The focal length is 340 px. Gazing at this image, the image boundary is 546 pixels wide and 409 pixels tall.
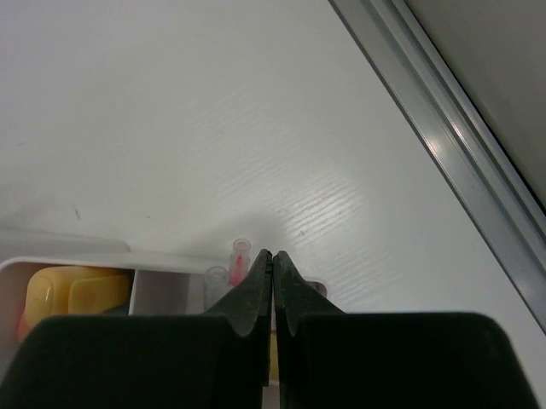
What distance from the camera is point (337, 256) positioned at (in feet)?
0.866

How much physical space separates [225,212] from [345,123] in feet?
0.398

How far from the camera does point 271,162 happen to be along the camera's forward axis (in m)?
0.270

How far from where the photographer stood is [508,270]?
10.54 inches

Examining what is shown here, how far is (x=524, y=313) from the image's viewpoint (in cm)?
26.3

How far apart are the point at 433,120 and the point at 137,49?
0.837 ft

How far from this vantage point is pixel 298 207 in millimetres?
267

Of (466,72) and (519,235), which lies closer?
(519,235)

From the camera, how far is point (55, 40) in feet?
0.907

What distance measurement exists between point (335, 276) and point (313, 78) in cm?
16.3

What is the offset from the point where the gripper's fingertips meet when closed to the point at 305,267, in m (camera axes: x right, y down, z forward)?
(0.024, 0.025, 0.114)

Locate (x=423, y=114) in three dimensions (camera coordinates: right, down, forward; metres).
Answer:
(0.123, -0.078, 0.281)

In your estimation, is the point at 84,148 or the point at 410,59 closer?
the point at 84,148

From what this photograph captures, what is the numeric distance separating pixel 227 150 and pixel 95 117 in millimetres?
112

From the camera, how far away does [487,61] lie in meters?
0.287

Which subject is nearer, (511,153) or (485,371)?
(485,371)

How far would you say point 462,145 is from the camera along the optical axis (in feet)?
0.924

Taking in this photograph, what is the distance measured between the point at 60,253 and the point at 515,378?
284mm

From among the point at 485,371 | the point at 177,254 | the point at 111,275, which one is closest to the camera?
the point at 485,371

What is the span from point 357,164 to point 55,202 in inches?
9.56

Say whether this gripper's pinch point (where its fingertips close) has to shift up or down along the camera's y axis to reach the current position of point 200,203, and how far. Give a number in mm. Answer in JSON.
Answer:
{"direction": "up", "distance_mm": 26}

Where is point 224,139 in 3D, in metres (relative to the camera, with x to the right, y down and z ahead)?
(-0.042, -0.055, 0.271)

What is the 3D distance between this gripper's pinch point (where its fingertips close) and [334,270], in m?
0.126

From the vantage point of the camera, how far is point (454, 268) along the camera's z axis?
0.265 meters

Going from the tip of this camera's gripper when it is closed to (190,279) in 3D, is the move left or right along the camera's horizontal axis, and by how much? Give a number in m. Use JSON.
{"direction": "left", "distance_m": 0.058}

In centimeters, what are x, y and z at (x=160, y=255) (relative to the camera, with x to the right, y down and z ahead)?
(-8.7, 3.6, 25.1)

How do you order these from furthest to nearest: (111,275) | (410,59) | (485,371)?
(410,59), (111,275), (485,371)
